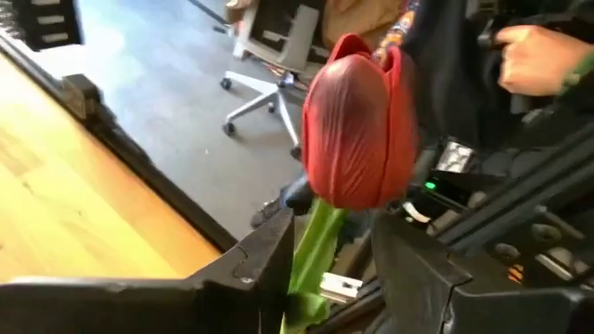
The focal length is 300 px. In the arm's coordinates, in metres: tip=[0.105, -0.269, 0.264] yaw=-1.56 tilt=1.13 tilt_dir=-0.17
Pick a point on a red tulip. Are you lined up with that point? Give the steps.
Red tulip: pixel (360, 121)
Going straight down, the gripper lands at: (327, 222)
Offset right in the image ~ -0.007 m, ignoring height (the point only appears right of the landing spot because of the viewpoint)
Offset up in the image ~ 0.008 m
Image right, in the arm's axes = (cos(yaw), sin(yaw)) = (cos(-1.56), sin(-1.56)) = (0.011, -1.000)
Image up, in the arm's axes = (-sin(yaw), cos(yaw)) = (1.000, 0.011)
Move = offset right * image right + offset up * image up = -0.007 * (0.011, -1.000) + 0.008 * (1.000, 0.011) = (0.008, 0.007) m
Target = tip + move = (0.105, -0.269) + (0.008, 0.007) = (0.113, -0.262) m
Distance to move = sqrt(0.008**2 + 0.007**2) = 0.011 m
Lined up (within 0.02 m)? 0.011 < 0.02, so yes
